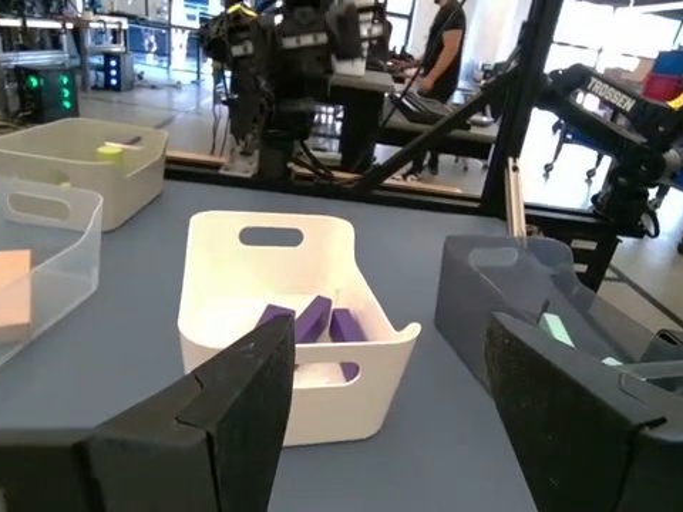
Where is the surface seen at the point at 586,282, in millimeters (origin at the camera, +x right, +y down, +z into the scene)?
(432, 46, 801)

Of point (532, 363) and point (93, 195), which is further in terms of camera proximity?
point (93, 195)

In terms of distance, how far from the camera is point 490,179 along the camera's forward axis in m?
0.74

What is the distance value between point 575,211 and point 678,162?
16.5 cm

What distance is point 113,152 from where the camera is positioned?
582mm

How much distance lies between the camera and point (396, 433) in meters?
0.30

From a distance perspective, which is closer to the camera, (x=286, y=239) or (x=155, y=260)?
(x=155, y=260)

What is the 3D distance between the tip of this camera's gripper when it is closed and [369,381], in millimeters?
166

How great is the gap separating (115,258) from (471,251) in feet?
1.15

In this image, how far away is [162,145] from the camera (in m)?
0.62

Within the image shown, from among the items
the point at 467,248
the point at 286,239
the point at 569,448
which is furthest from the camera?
the point at 286,239

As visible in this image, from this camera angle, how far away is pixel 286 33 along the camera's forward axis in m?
0.52

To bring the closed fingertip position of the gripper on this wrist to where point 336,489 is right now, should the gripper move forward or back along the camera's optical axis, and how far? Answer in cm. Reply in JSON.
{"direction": "forward", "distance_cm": 14.9}

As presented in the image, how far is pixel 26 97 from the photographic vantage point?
12.913 feet

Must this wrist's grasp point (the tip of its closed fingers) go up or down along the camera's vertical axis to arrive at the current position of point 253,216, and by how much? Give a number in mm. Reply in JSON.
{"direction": "up", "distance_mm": 54}

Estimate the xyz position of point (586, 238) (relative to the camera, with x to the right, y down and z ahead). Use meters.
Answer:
(0.415, -0.030, 0.771)

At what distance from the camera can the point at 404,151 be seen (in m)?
0.71

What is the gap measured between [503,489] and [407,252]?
13.31 inches

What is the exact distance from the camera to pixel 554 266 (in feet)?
1.48

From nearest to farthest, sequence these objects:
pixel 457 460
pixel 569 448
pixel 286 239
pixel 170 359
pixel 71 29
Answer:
pixel 569 448, pixel 457 460, pixel 170 359, pixel 286 239, pixel 71 29

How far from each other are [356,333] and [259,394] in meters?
0.28

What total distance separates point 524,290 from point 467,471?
23.6 cm

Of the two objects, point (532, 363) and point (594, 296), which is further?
point (594, 296)

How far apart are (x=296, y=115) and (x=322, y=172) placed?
0.12 metres

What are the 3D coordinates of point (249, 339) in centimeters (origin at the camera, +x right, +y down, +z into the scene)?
(-1.8, 1.6, 9.0)

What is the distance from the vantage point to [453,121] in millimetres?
697

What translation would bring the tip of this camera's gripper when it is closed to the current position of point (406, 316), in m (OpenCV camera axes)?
(0.051, 0.038, 0.332)
